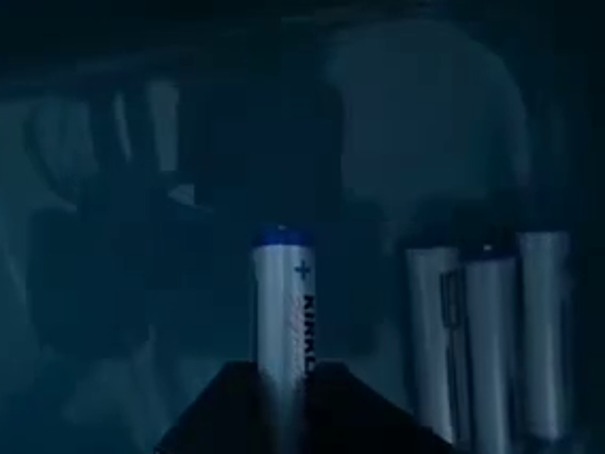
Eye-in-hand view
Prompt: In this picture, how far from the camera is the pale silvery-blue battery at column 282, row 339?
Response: 3.9 in

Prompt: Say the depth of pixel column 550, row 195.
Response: 5.5 in

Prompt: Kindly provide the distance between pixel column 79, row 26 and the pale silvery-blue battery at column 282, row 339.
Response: 2.7 in

